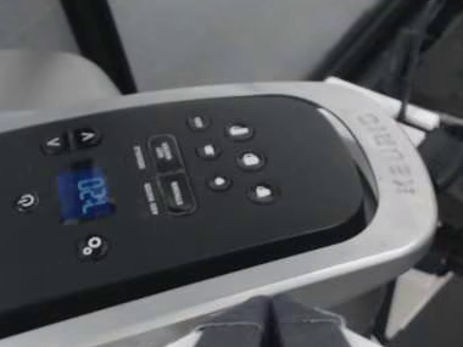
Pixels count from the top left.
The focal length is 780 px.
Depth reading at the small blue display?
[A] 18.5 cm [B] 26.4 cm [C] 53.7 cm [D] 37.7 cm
[B]
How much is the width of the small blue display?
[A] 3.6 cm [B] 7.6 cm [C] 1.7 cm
[C]
